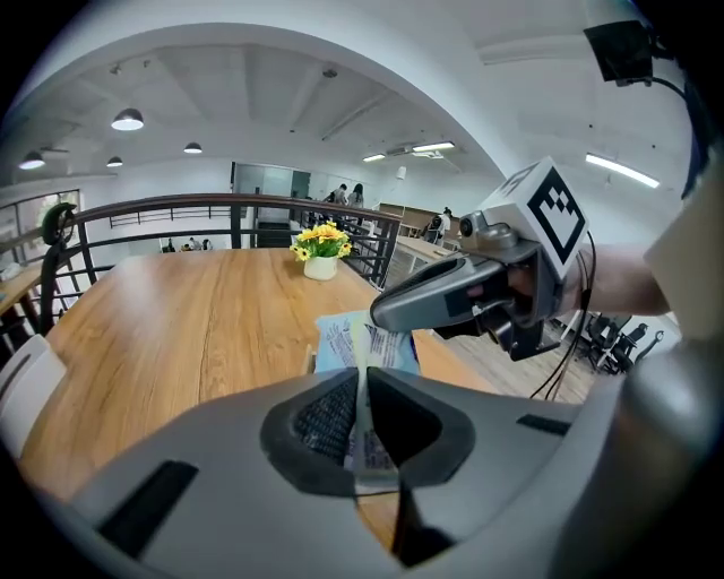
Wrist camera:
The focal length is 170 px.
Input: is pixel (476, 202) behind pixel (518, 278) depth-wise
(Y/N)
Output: Y
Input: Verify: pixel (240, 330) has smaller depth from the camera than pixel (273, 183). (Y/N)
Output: Y
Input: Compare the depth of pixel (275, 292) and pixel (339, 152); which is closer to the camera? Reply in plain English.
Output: Comparing pixel (275, 292) with pixel (339, 152), the nearer to the camera is pixel (275, 292).
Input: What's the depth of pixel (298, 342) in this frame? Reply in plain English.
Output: Along the camera's viewing axis, pixel (298, 342) is 30.1 centimeters out.
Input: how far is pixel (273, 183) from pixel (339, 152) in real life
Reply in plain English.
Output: As the crow flies, pixel (339, 152) to pixel (273, 183) is 251.6 centimeters.
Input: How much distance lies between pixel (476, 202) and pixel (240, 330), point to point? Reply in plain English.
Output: The distance of pixel (476, 202) from pixel (240, 330) is about 519.5 centimeters.
